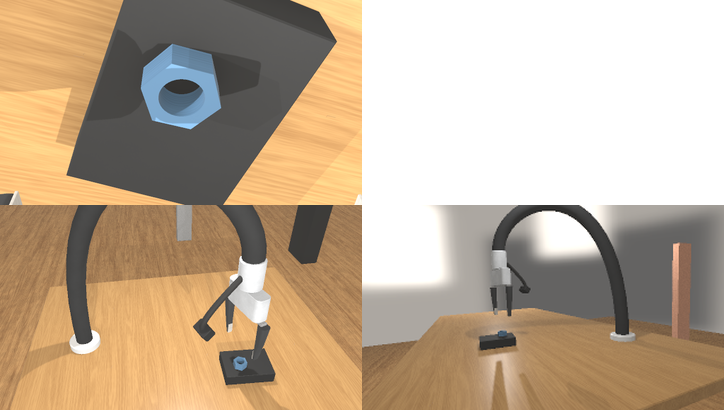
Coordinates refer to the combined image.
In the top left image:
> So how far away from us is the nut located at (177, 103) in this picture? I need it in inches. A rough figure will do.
8 in
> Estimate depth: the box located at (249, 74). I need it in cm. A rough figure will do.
20 cm
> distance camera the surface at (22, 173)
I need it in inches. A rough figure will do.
11 in
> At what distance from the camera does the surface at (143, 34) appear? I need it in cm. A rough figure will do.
18 cm
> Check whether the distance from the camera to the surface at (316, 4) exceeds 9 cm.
yes
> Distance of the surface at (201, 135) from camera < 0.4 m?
yes
